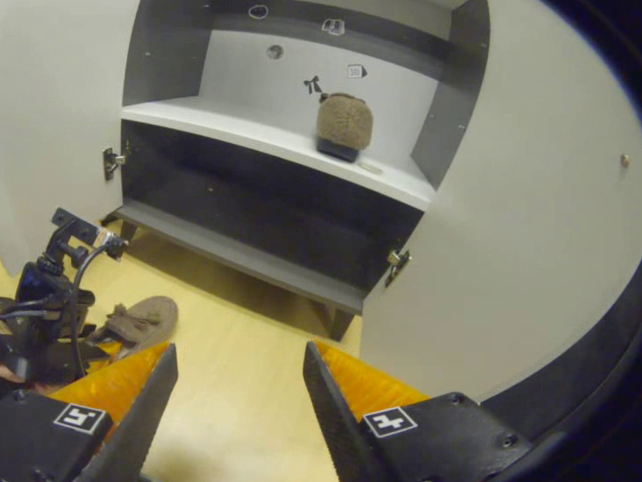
Along the viewing direction, how far away is the spot at (267, 61), in m? Reply in plain English.
Roughly 0.462 meters.

What distance is the spot at (353, 390) from the camera at, in m? Reply in plain English.
Roughly 0.098 meters.

how far away is the spot at (303, 160) from the camera in this shot
Use m. Reply in plain English.
It's 0.314 meters away.

hey which is further back, the spot at (188, 190) or the spot at (412, 291)
Reply in plain English.
It's the spot at (188, 190).

Okay, the spot at (149, 264) versus the spot at (291, 448): which one's closer to the camera? Reply in plain English.
The spot at (291, 448) is closest.

